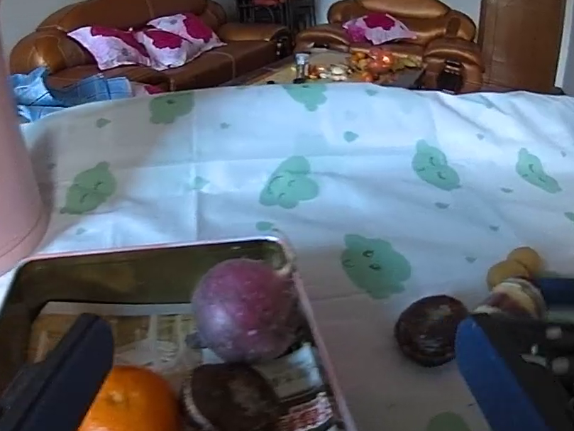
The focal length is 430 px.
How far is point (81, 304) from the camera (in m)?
0.229
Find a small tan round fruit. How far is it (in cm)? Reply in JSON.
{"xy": [526, 253], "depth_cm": 25.6}
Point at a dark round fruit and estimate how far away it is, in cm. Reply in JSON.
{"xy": [427, 326], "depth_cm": 20.4}
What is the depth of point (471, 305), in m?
0.242
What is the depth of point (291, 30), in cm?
363.2
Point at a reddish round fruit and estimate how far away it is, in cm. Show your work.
Pixel: (242, 301)
Edges: (193, 312), (293, 307)
Apparent size = sqrt((293 - 193)^2 + (312 - 307)^2) = 100 px
True size: about 4.5 cm
Depth = focal length * true size / apparent size = 430 * 4.5 / 100 = 19.4 cm
